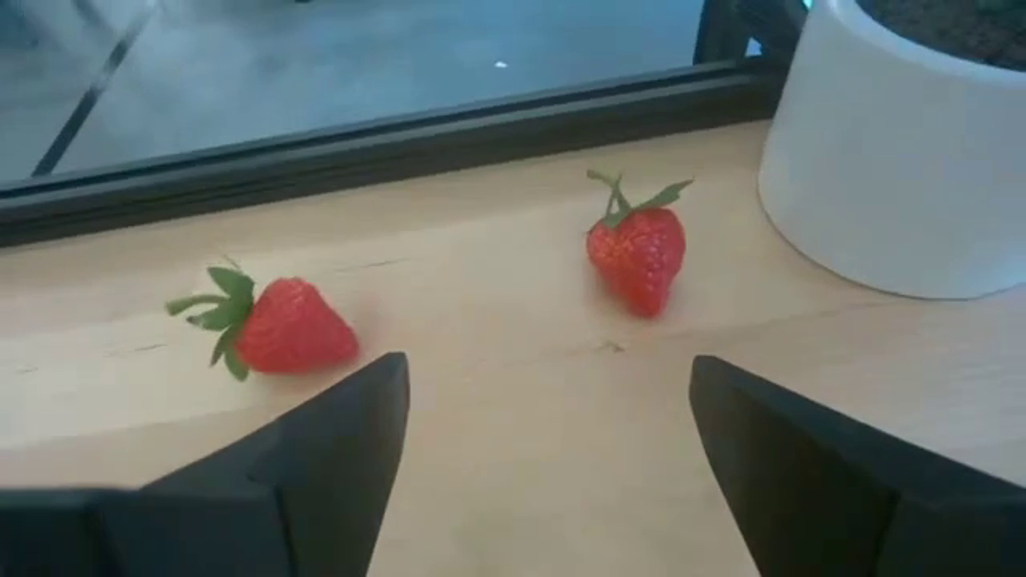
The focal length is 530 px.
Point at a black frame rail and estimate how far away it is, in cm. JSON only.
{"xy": [401, 137], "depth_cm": 22.4}
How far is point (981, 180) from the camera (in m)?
0.132
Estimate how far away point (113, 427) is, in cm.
17.5
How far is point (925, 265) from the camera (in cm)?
15.9
